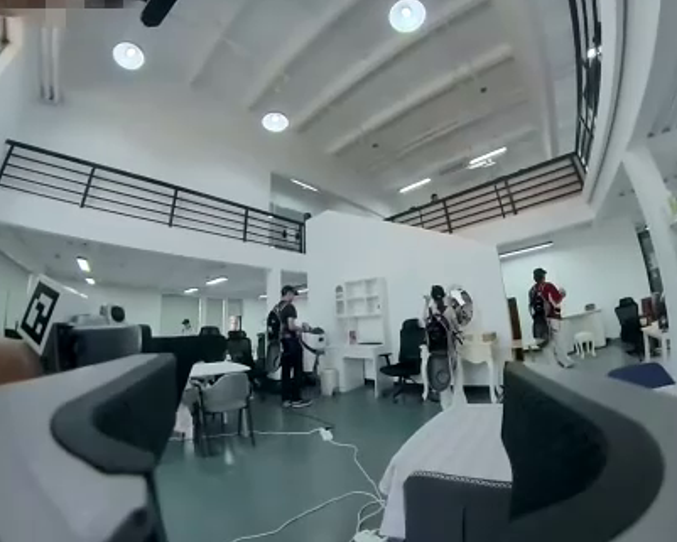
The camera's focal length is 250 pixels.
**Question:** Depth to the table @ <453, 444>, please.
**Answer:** 800 millimetres

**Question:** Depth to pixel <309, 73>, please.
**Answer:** 4133 millimetres

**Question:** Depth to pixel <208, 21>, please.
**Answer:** 2704 millimetres

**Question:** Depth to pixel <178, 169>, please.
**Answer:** 4015 millimetres

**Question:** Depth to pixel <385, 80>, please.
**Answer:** 4344 millimetres

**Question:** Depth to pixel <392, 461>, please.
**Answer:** 773 millimetres

